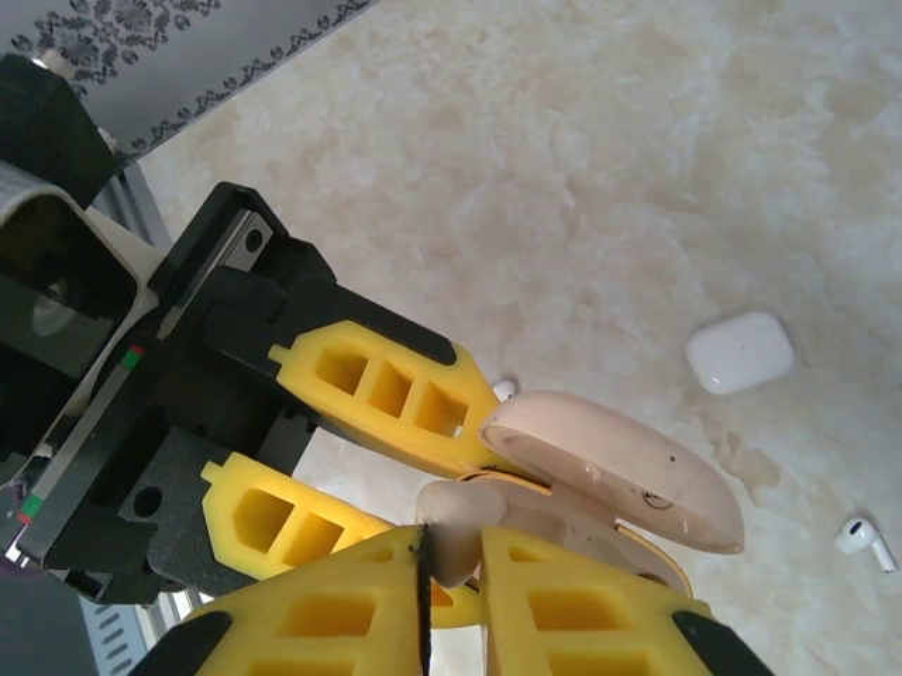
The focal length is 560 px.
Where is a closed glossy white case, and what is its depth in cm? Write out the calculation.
Position in the image: (740, 354)
Endpoints: (692, 369), (786, 335)
Apparent size = sqrt((786 - 692)^2 + (369 - 335)^2) = 100 px
True size ≈ 6.0 cm
Depth = focal length * true size / apparent size = 560 * 6.0 / 100 = 33.6 cm
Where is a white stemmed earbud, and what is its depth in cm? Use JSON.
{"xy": [863, 541], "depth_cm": 30.8}
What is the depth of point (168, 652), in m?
0.056
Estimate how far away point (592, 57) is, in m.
0.458
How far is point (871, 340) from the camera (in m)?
0.348
